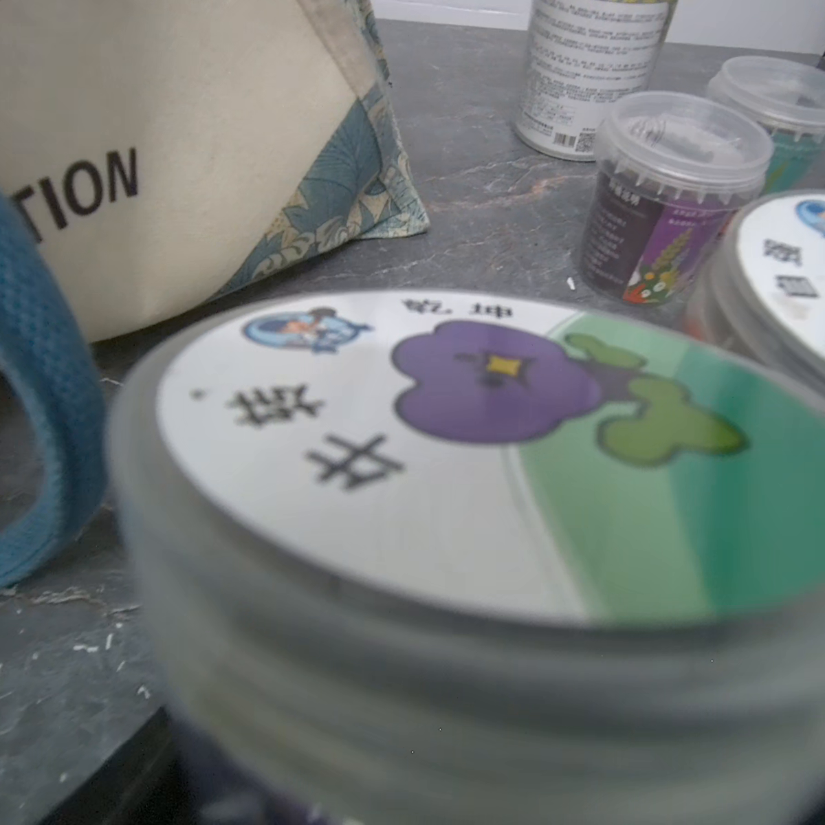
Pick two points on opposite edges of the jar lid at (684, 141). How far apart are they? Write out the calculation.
Physical size ≈ 6.5 cm
Edge pixels: (608, 115), (766, 169)
Apparent size = √((766 - 608)² + (169 - 115)²) = 167 px
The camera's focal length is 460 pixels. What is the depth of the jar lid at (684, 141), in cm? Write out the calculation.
Depth = focal length × physical size / apparent size = 460 × 6.5 / 167 = 17.9 cm
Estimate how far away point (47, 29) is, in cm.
9.8
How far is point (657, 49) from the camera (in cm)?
27.7
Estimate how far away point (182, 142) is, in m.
0.138
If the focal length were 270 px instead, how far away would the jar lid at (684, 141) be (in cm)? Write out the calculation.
Depth = focal length × physical size / apparent size = 270 × 6.5 / 167 = 10.5 cm
